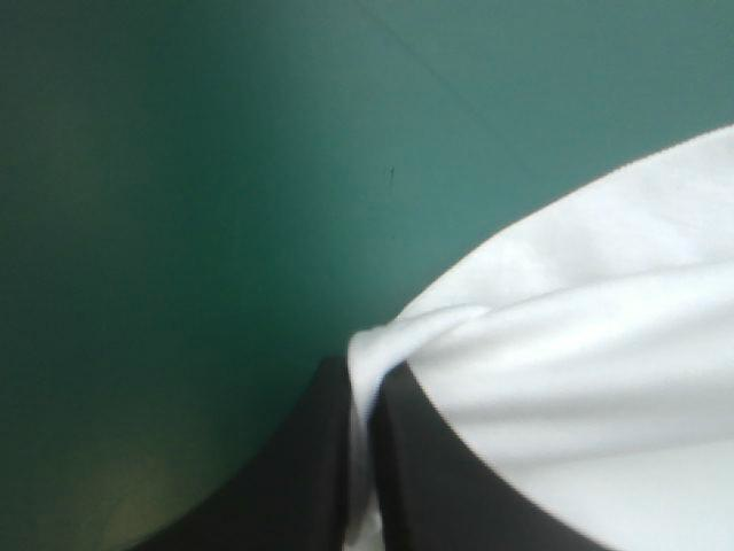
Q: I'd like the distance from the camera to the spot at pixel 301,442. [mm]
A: 83
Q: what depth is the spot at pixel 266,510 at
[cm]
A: 6.6
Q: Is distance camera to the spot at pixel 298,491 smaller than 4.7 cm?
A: no
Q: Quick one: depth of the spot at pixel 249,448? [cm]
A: 16.6
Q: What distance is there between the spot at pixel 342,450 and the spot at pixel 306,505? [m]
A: 0.023
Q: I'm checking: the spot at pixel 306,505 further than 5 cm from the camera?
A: yes
